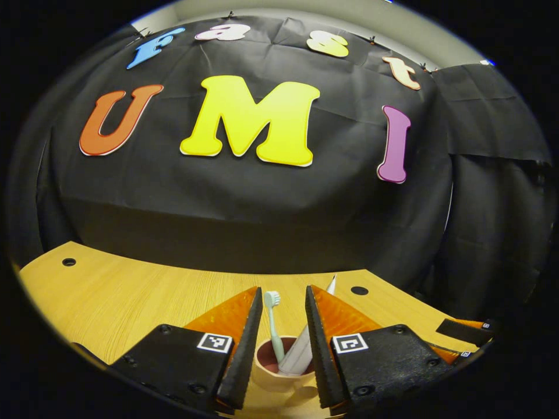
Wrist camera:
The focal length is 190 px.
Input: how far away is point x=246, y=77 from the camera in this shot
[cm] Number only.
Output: 39.9
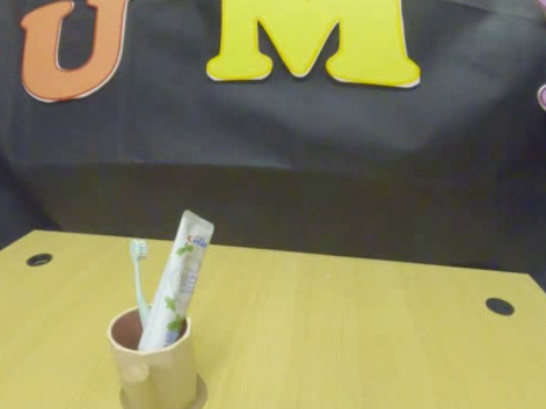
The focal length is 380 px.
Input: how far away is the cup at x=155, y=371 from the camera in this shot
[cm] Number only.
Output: 26.7
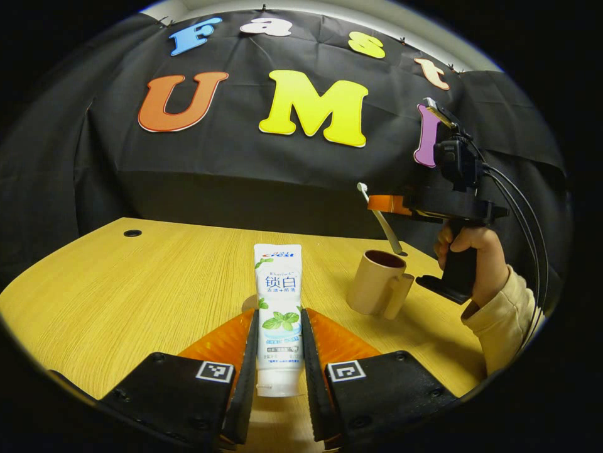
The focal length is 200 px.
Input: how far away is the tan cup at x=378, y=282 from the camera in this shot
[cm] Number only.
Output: 25.9
